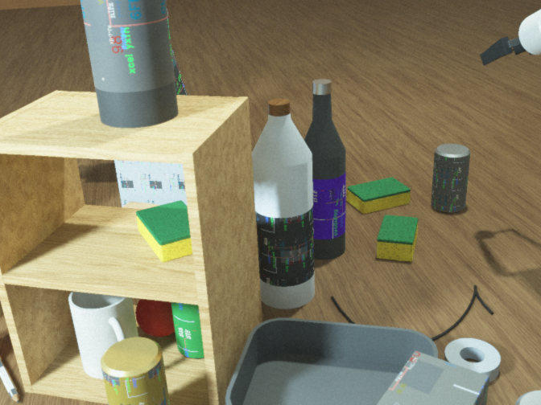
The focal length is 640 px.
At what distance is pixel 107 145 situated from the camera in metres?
0.657

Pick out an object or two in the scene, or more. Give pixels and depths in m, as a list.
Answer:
- can [450,177]: 1.200 m
- sponge [167,230]: 0.780 m

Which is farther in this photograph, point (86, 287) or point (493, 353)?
point (493, 353)

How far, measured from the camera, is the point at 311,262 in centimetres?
96.9

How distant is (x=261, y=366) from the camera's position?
85.4 centimetres

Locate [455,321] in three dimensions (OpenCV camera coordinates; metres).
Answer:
(0.268, 0.172, 0.927)

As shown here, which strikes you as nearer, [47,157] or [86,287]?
[86,287]

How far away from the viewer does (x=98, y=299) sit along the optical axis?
0.867 metres

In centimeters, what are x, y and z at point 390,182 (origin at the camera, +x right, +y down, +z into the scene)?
(24.4, -4.0, 129.8)

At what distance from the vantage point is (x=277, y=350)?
875 mm

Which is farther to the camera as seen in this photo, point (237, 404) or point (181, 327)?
point (181, 327)

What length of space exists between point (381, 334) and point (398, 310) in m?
0.136

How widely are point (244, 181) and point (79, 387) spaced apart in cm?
33.6

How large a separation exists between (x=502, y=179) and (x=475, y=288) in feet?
1.485

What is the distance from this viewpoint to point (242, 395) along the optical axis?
2.594 ft

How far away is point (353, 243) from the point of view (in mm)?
1146

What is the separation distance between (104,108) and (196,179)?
150 mm

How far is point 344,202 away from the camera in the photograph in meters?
1.076
